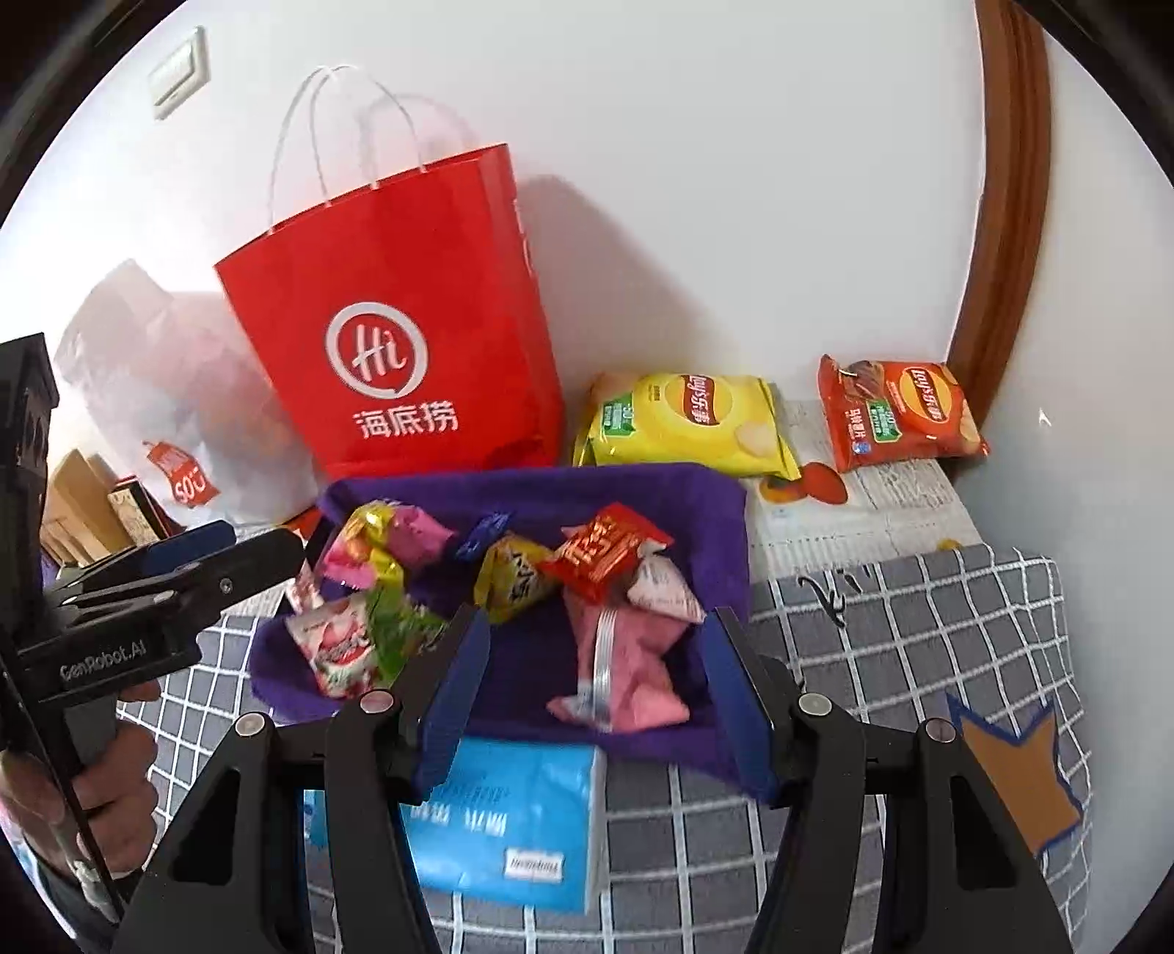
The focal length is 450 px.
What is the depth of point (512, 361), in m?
0.295
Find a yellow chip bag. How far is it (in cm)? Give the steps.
Pixel: (683, 422)
Endpoints: (589, 414), (780, 429)
Span in pixels = sqrt((780 - 589)^2 + (429 - 414)^2) = 192 px
True span: about 16.6 cm
Depth = focal length * true span / span in pixels = 450 * 16.6 / 192 = 38.9 cm
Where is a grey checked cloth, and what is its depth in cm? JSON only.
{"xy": [918, 646], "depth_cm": 24.4}
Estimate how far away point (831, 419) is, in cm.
38.3
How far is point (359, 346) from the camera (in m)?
0.285
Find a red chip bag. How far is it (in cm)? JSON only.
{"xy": [899, 414], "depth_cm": 35.5}
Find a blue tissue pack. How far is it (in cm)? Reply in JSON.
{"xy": [507, 830], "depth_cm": 16.2}
